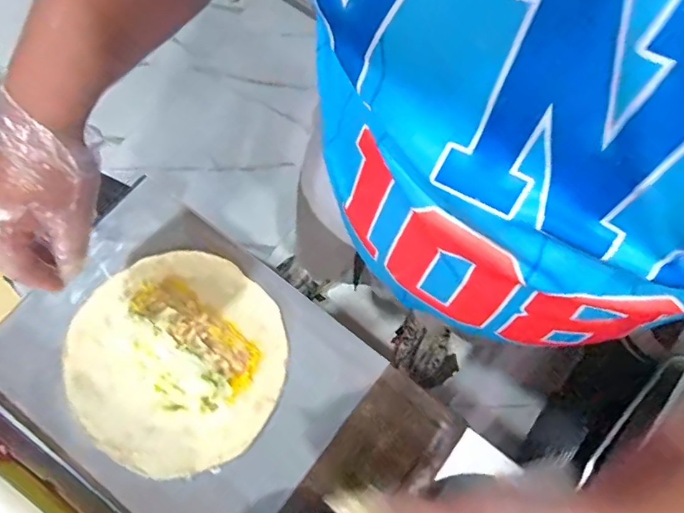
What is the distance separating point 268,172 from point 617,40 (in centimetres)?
139.7

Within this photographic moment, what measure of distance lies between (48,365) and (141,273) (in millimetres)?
151

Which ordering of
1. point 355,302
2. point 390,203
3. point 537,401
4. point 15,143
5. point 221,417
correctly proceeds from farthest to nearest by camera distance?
point 355,302 → point 537,401 → point 221,417 → point 15,143 → point 390,203

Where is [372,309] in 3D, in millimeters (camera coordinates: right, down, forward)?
(87, 154, 1418)

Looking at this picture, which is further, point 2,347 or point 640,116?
point 2,347

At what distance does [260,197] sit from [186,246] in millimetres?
896

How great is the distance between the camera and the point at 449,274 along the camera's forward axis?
31.8cm

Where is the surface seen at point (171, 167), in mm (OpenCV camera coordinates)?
(-497, -260, 1426)

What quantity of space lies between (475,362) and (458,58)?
129.0 centimetres

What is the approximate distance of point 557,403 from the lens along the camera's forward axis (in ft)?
3.363

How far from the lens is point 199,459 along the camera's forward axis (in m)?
0.539

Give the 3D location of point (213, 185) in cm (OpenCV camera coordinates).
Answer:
(-38.4, -21.2, 146.8)

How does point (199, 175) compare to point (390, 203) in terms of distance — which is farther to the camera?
point (199, 175)

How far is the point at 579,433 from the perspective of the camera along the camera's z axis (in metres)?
0.843

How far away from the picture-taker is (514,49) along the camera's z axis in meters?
0.184

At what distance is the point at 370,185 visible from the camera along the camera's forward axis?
0.327m

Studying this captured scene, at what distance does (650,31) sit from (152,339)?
0.525m

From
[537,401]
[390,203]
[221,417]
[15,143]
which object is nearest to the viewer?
[390,203]

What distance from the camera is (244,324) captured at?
1.894 feet

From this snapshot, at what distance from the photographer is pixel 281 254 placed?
56.81 inches

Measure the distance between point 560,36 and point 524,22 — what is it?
0.044 feet

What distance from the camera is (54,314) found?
59.4 cm

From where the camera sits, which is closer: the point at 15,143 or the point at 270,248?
the point at 15,143
